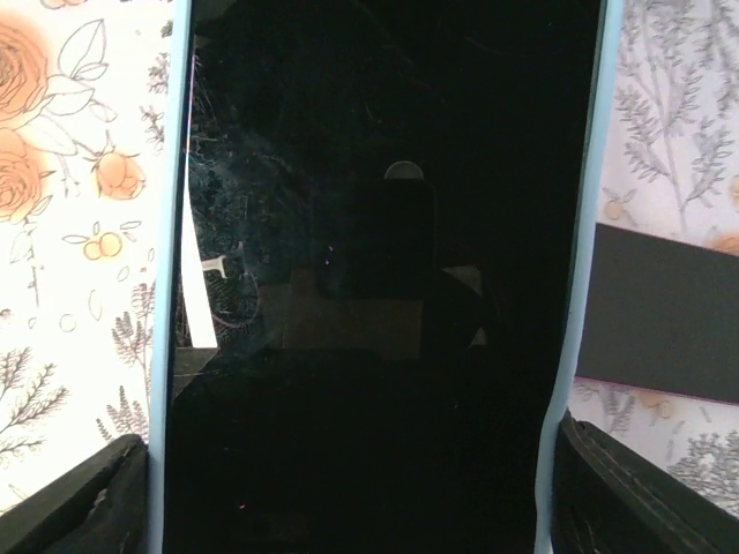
measured distance the black phone located at column 700, row 319 to the spot at column 442, row 424 (meters)	0.206
the black phone located at column 700, row 319 camera distance (meters)	0.239
distance camera to the spot at column 106, row 514 (meters)	0.072
depth reading for the spot at column 366, row 334 (meters)	0.086
the spot at column 127, row 194 camera range (meters)	0.181
